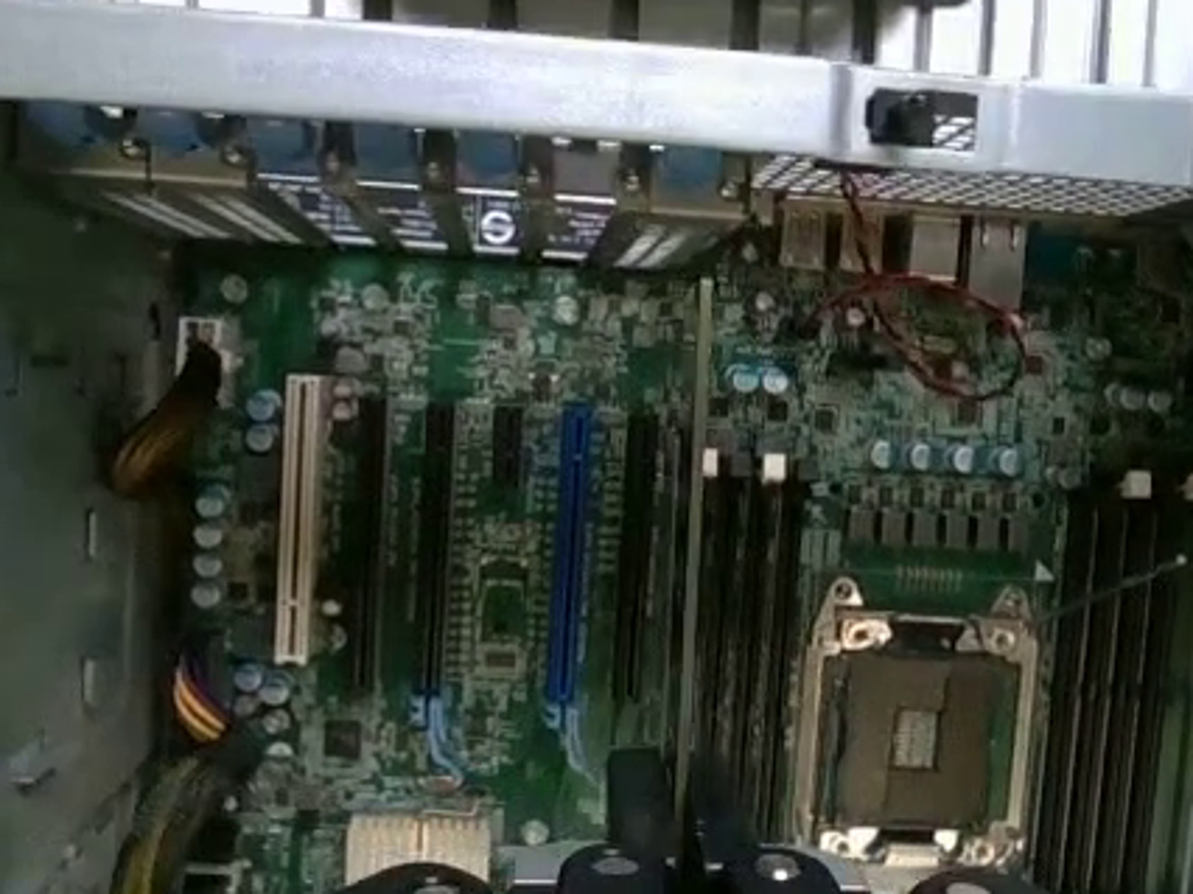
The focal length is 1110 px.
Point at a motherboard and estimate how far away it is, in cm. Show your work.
Position in the image: (530, 522)
Edges: (186, 585), (1061, 543)
Apparent span = sqrt((1061 - 186)^2 + (585 - 543)^2) = 876 px
Actual span: about 27.8 cm
Depth = focal length * actual span / apparent span = 1110 * 27.8 / 876 = 35.2 cm
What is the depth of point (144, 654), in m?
0.327
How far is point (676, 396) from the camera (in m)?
0.347
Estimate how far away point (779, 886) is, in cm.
10.6
